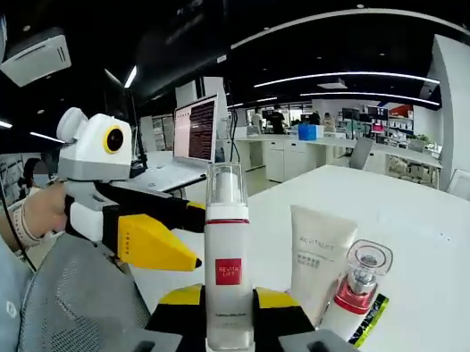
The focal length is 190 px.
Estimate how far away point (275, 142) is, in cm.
283.1
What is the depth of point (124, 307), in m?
0.247
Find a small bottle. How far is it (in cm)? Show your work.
Pixel: (227, 278)
Opposite edges: (205, 257), (247, 256)
Size in the image = √((247 - 205)² + (257 - 256)²) = 42 px
Actual size ≈ 2.4 cm
Depth = focal length · actual size / size in the image = 190 · 2.4 / 42 = 10.9 cm
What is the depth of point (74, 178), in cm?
11.7
